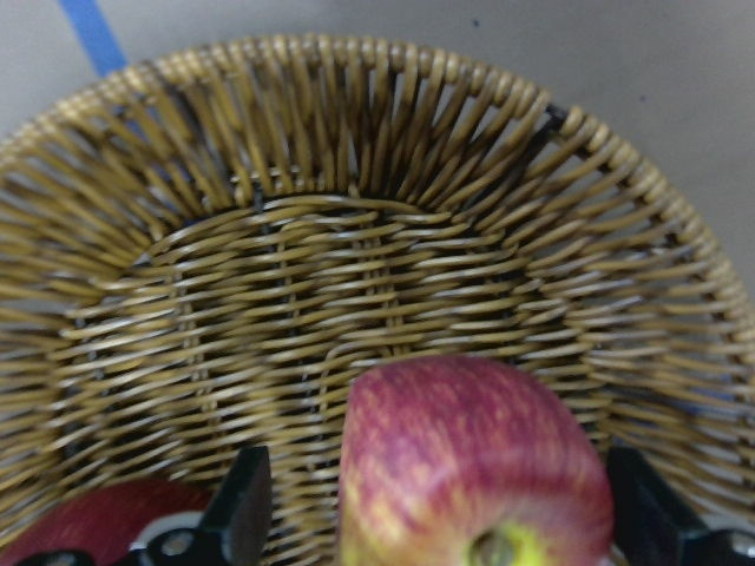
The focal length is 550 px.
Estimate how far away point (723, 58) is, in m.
0.178
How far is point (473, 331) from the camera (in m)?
0.198
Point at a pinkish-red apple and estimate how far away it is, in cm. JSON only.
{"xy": [470, 468], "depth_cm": 12.5}
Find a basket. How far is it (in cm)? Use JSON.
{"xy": [250, 221], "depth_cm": 18.4}
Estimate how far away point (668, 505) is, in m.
0.110
